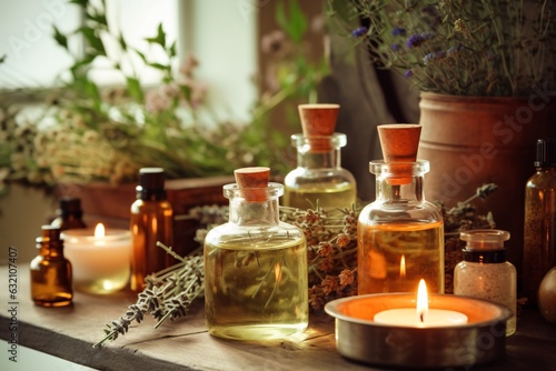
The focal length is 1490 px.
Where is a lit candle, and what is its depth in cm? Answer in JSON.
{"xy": [420, 313], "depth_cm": 95.3}
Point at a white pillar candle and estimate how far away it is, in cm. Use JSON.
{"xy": [98, 258], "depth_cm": 118.1}
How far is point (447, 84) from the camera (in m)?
1.119
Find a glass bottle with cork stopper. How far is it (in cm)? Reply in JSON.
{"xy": [255, 264], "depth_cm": 101.1}
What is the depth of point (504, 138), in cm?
109.3
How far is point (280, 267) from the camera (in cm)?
101.5
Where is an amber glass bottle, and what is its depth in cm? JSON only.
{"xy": [150, 227], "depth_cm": 117.2}
